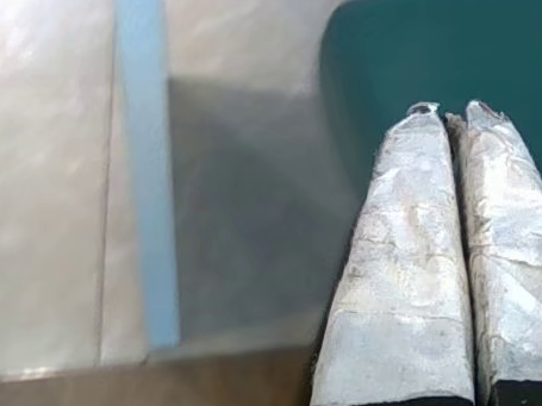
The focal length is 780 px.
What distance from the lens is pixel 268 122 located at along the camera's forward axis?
54.36 inches

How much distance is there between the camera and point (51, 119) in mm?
1340

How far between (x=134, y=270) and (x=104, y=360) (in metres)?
0.149

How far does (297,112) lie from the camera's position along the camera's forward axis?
140.9 centimetres

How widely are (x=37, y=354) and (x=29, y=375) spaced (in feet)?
0.097

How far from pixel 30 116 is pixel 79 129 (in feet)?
0.280

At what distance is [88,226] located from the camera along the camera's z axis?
116.8cm

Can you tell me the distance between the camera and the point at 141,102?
76.0cm

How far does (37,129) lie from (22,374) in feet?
1.559

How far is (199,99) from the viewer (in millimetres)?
1414

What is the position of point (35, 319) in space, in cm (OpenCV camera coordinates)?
(-29.6, 14.9, 104.7)

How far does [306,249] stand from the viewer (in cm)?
116.4

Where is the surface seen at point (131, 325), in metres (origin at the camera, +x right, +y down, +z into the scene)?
(-0.176, 0.159, 1.046)

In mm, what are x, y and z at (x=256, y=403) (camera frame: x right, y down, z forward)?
(-14, 245, 970)

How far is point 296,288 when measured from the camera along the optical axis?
1109 mm

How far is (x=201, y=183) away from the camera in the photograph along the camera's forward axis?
4.124ft
